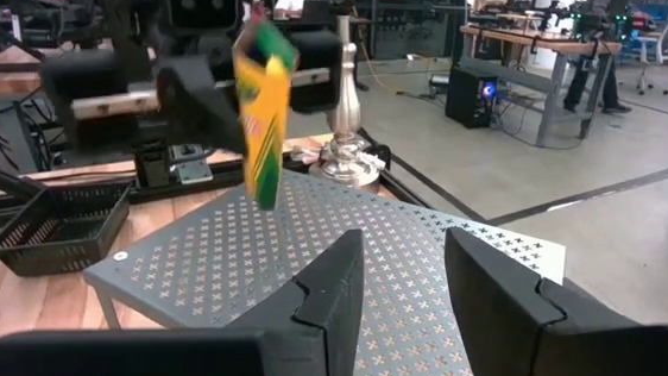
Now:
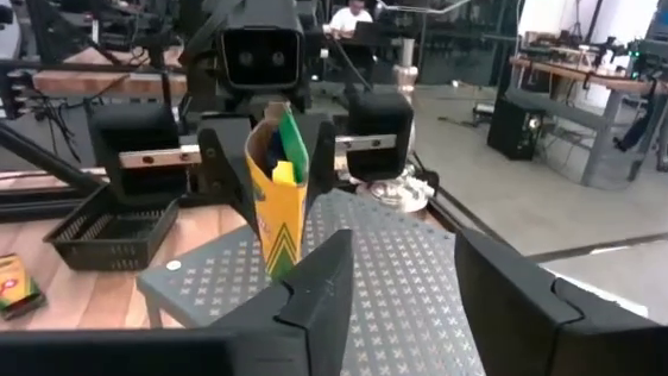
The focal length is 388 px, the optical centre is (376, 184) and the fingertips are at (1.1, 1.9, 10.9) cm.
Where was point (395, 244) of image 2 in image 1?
[354, 219]
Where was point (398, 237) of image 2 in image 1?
[357, 212]
